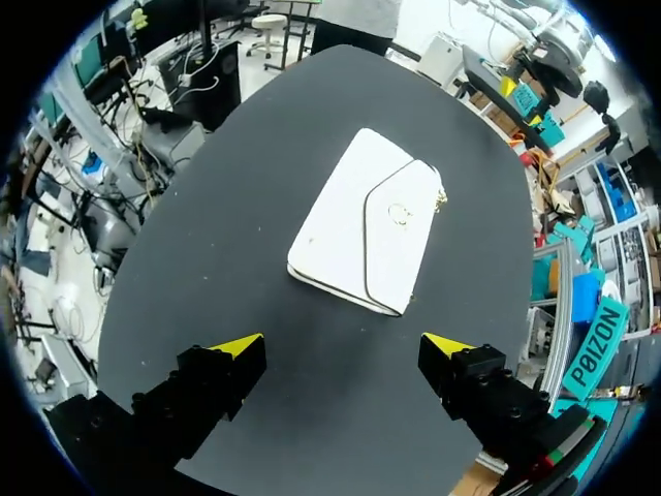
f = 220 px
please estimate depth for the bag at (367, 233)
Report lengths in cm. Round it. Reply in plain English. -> Depth: 22 centimetres.
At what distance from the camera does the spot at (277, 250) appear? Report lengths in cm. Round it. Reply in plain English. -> 25 centimetres, roughly.
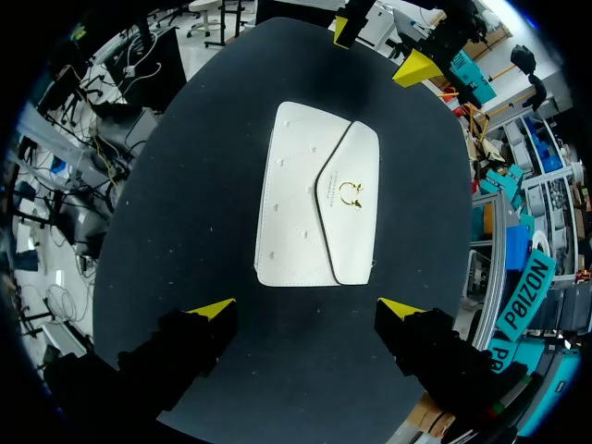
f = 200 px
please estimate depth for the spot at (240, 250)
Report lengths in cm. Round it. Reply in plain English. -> Depth: 22 centimetres.
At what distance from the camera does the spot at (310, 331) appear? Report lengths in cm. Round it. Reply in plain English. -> 24 centimetres, roughly.
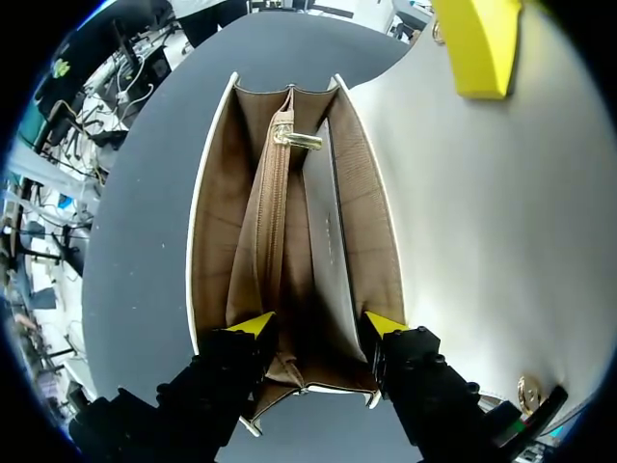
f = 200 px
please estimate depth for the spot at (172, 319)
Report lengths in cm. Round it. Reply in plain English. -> Depth: 16 centimetres.
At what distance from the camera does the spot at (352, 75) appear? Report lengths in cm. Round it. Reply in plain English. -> 24 centimetres, roughly.
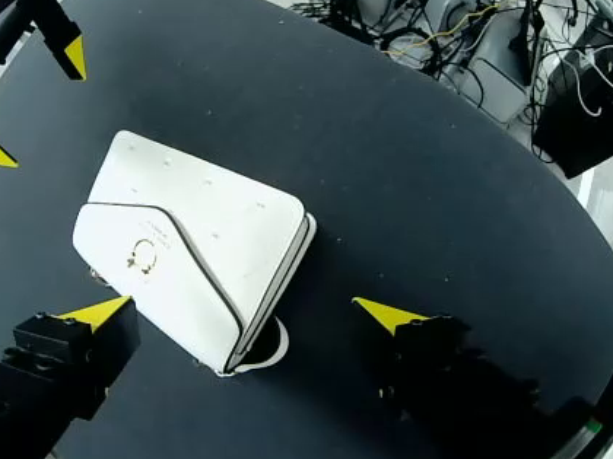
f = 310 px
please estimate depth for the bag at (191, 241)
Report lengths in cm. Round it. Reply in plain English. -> Depth: 21 centimetres.
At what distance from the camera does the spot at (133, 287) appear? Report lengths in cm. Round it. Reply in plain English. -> 21 centimetres, roughly.
